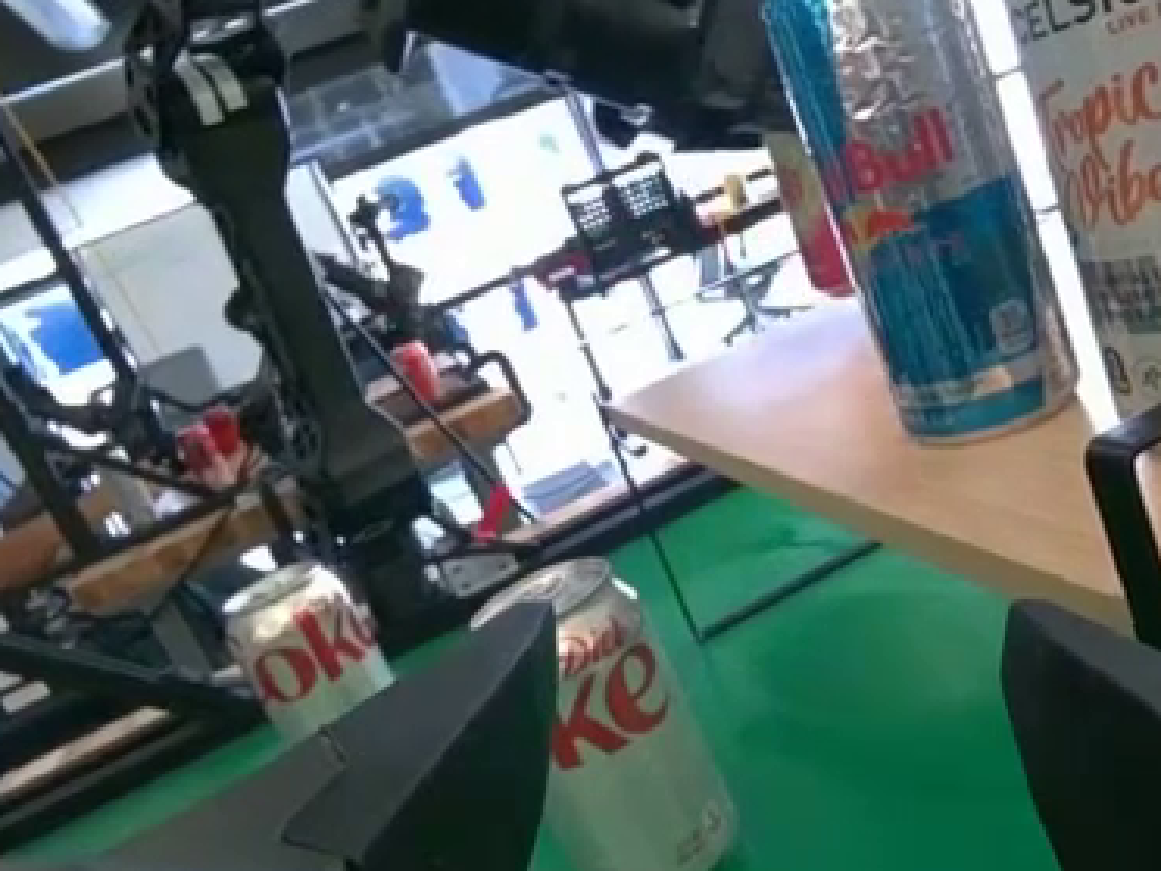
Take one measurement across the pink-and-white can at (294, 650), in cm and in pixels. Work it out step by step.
Real size ≈ 7.2 cm
Edges: (246, 679), (362, 612)
Apparent size = √((362 - 246)² + (679 - 612)²) = 134 px
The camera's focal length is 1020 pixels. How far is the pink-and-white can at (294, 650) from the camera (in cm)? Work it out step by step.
Depth = focal length × real size / apparent size = 1020 × 7.2 / 134 = 54.8 cm
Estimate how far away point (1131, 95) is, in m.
0.198
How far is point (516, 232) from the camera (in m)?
3.311
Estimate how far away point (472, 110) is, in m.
3.296
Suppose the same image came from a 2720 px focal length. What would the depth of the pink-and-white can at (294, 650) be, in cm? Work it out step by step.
Depth = focal length × real size / apparent size = 2720 × 7.2 / 134 = 146.1 cm
